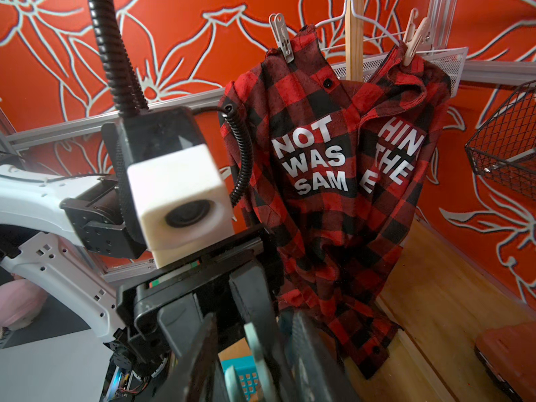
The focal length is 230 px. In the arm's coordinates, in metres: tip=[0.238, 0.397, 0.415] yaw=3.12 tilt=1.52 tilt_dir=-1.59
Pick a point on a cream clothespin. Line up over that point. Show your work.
Cream clothespin: pixel (411, 38)
Going straight down, the gripper lands at: (263, 352)
Offset right in the picture ≈ 0.247 m
Offset up in the picture ≈ 0.350 m
Picture right, in the arm's axes = (cos(yaw), sin(yaw)) = (cos(3.12), sin(3.12)) = (-1.000, 0.022)
Picture up, in the arm's axes = (-sin(yaw), cos(yaw)) = (-0.022, -1.000)
Move = offset right * picture right + offset up * picture up = 0.247 * (-1.000, 0.022) + 0.350 * (-0.022, -1.000) = (-0.255, -0.345) m
Goal = tip + move = (0.238, 0.397) + (-0.255, -0.345) = (-0.017, 0.052) m
Length of the move = sqrt((-0.255)^2 + (-0.345)^2) = 0.429 m
Lined up before moving (within 0.02 m)? 0.429 >= 0.02, so no
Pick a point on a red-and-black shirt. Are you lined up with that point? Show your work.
Red-and-black shirt: pixel (325, 226)
Going straight down, the gripper lands at: (263, 352)
Offset right in the picture ≈ 0.110 m
Offset up in the picture ≈ 0.301 m
Picture right, in the arm's axes = (cos(yaw), sin(yaw)) = (cos(3.12), sin(3.12)) = (-1.000, 0.022)
Picture up, in the arm's axes = (-sin(yaw), cos(yaw)) = (-0.022, -1.000)
Move = offset right * picture right + offset up * picture up = 0.110 * (-1.000, 0.022) + 0.301 * (-0.022, -1.000) = (-0.117, -0.299) m
Goal = tip + move = (0.238, 0.397) + (-0.117, -0.299) = (0.121, 0.098) m
Length of the move = sqrt((-0.117)^2 + (-0.299)^2) = 0.321 m
Lined up (within 0.02 m)? 0.321 >= 0.02, so no
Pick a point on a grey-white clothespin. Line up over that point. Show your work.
Grey-white clothespin: pixel (281, 38)
Going straight down, the gripper lands at: (263, 352)
Offset right in the picture ≈ 0.046 m
Offset up in the picture ≈ 0.300 m
Picture right, in the arm's axes = (cos(yaw), sin(yaw)) = (cos(3.12), sin(3.12)) = (-1.000, 0.022)
Picture up, in the arm's axes = (-sin(yaw), cos(yaw)) = (-0.022, -1.000)
Move = offset right * picture right + offset up * picture up = 0.046 * (-1.000, 0.022) + 0.300 * (-0.022, -1.000) = (-0.053, -0.299) m
Goal = tip + move = (0.238, 0.397) + (-0.053, -0.299) = (0.185, 0.098) m
Length of the move = sqrt((-0.053)^2 + (-0.299)^2) = 0.304 m
Lined up before moving (within 0.02 m)? 0.304 >= 0.02, so no
